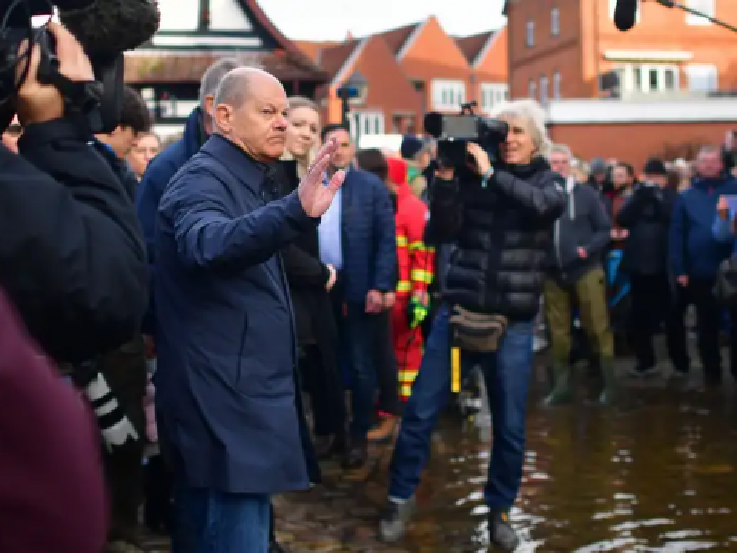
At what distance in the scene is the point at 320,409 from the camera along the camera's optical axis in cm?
809

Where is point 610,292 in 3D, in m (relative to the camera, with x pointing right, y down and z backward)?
(2.41, 0.16, -13.22)

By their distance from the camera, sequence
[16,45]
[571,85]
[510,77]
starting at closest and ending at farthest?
[16,45], [571,85], [510,77]

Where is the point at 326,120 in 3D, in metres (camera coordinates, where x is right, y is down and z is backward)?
(-1.57, -5.79, -49.36)

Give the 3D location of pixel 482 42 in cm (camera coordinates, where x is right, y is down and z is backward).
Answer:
(681, -1394, -7907)

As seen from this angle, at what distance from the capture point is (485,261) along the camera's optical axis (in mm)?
6179

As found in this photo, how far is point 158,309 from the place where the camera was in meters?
4.21

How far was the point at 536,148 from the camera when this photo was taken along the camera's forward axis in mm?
6365

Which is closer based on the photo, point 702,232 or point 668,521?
point 668,521

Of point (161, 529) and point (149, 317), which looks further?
point (161, 529)

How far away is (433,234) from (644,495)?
1973 millimetres

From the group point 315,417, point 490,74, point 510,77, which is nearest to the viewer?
point 315,417

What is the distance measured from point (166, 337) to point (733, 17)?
5244 cm

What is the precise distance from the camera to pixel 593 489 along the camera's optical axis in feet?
23.8

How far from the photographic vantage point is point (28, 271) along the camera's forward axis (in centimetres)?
200

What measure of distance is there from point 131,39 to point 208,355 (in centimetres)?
129

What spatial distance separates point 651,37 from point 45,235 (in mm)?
52566

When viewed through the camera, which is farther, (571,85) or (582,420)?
(571,85)

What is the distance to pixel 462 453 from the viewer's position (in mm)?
8363

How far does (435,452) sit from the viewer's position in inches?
334

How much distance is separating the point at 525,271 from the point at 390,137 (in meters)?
8.42

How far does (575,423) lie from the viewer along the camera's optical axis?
9.50 m

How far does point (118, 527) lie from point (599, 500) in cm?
271
